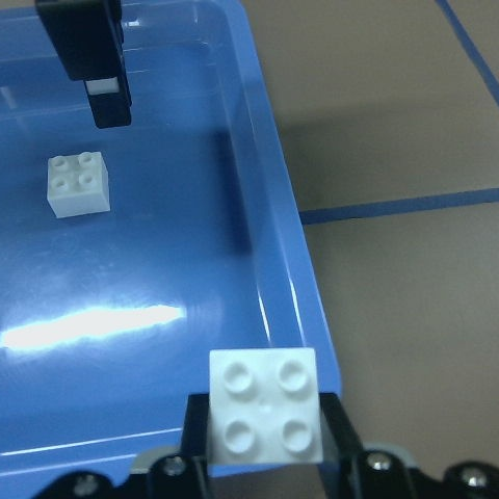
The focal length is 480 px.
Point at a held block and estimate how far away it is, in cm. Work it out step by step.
Location: (264, 406)
Opposite edges: (262, 349), (265, 464)
Size in pixels = √((265 − 262)² + (464 − 349)²) = 115 px
Physical size ≈ 3.1 cm
Depth = focal length × physical size ÷ size in pixels = 480 × 3.1 ÷ 115 = 12.9 cm
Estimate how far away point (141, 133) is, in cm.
32.8
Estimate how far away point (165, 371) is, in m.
0.244
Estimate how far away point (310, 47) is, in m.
0.370
